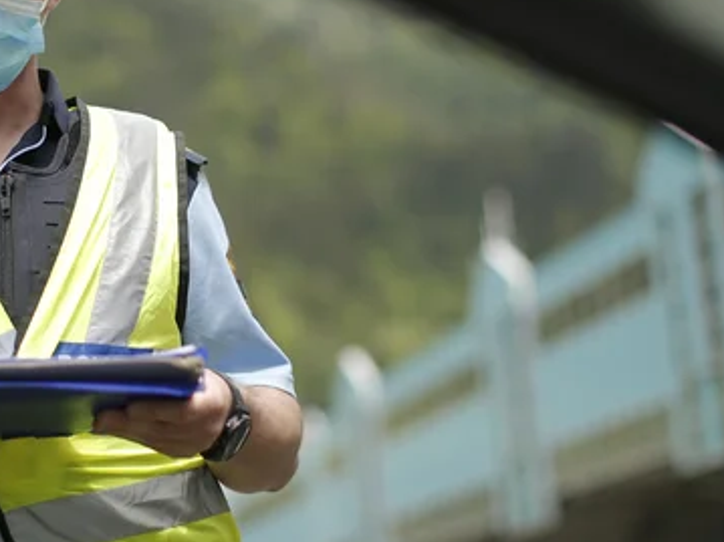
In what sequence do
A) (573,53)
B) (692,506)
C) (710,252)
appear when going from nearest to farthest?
(573,53) < (710,252) < (692,506)

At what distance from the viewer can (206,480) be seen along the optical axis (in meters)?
2.33

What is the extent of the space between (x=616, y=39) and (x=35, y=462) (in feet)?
4.40

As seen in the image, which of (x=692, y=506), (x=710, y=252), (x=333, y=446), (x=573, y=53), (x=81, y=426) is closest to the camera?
(x=573, y=53)

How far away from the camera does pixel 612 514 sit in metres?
22.0

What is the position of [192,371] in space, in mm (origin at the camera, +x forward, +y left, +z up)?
(1912, 168, -100)

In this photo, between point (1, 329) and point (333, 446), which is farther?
point (333, 446)

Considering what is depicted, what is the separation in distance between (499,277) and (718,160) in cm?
1953

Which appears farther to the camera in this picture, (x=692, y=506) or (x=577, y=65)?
(x=692, y=506)

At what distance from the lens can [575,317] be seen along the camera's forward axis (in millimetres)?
19254

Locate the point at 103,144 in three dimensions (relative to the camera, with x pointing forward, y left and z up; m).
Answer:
(2.39, 0.32, 0.16)

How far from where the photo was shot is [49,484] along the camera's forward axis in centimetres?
218

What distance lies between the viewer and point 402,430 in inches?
976

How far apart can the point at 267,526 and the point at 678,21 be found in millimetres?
29370

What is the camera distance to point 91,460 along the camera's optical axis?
222 cm

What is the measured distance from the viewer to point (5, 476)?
2.17 metres

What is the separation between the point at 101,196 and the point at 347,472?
23.7 m

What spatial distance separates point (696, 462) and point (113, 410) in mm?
14220

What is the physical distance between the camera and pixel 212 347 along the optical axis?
7.85ft

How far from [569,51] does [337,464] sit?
2537 cm

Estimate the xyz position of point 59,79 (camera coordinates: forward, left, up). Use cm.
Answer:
(258, 41, 26)

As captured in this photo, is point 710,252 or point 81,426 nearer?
point 81,426

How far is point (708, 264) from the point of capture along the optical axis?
15.4 m
